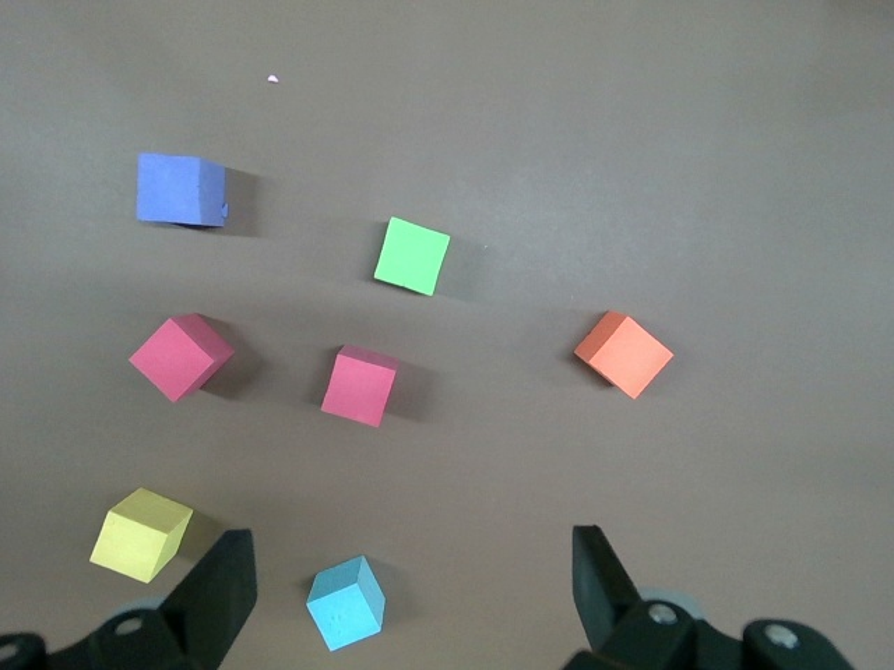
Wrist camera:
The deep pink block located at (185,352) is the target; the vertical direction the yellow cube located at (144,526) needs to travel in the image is up.
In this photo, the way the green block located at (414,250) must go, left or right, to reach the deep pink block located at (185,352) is left.
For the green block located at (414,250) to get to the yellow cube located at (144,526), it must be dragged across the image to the left.
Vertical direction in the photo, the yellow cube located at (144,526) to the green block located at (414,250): up.
